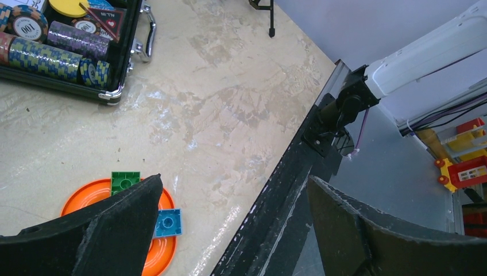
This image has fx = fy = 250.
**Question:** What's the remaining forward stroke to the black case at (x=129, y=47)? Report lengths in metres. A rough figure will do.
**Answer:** 0.27 metres

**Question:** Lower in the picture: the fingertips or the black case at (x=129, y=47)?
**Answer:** The fingertips

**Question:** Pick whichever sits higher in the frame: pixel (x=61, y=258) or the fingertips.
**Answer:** The fingertips

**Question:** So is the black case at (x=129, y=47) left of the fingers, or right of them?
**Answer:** Left

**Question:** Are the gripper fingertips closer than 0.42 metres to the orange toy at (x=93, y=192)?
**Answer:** Yes

